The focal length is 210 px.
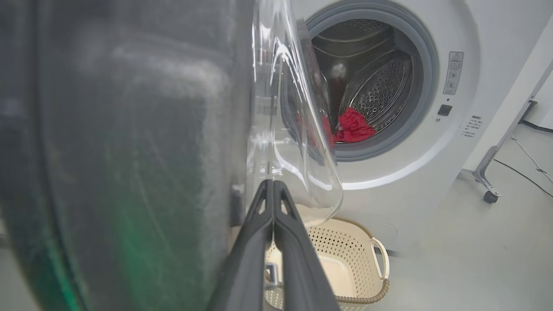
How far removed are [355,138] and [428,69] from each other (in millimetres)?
216

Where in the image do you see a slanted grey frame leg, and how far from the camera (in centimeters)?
(486, 161), 102.4 centimeters

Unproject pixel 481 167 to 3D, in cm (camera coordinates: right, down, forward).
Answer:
(105.6, -0.9, 104.1)

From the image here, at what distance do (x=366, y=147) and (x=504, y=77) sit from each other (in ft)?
0.90

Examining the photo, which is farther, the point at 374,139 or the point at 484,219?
the point at 484,219

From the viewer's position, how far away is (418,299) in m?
0.55

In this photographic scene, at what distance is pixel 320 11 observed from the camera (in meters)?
0.38

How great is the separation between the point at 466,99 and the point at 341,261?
0.50m

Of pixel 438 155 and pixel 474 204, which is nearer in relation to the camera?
pixel 438 155

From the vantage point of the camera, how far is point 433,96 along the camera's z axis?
411 millimetres

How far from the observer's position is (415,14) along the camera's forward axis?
347mm

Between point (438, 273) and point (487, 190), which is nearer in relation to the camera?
point (438, 273)

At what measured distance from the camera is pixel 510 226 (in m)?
0.84

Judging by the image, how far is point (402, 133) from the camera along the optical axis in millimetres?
457

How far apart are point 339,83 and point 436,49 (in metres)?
0.38

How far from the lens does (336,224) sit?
57.8 centimetres

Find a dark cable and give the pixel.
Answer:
[522, 174]

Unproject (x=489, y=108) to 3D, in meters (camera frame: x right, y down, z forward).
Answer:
(0.412, -0.119, 0.387)

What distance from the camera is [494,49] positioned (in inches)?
13.34
